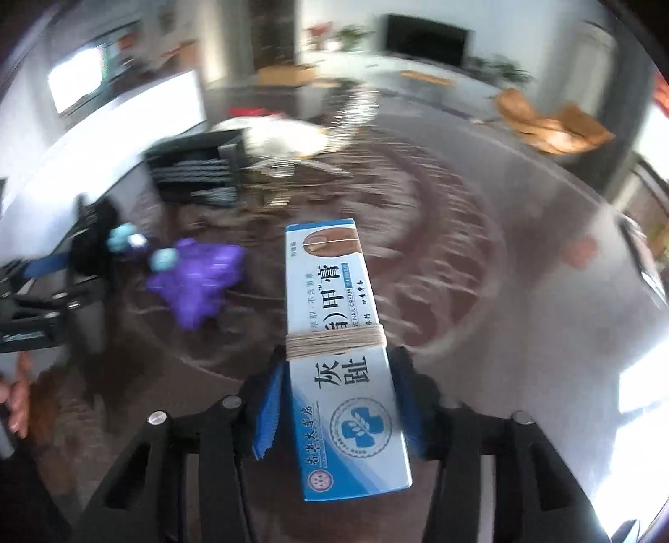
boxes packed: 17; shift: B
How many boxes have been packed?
17 boxes have been packed.
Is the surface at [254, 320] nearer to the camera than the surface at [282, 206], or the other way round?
The surface at [254, 320]
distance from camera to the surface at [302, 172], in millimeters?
About 245 millimeters
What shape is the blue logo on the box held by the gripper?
The logo is round.
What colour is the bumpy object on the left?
It is purple.
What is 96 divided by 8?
96 divided by 8 is 12.
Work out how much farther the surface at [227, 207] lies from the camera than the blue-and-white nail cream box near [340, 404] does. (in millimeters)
About 118 millimeters
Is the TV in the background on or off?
The TV's screen is dark, so it looks to be off.
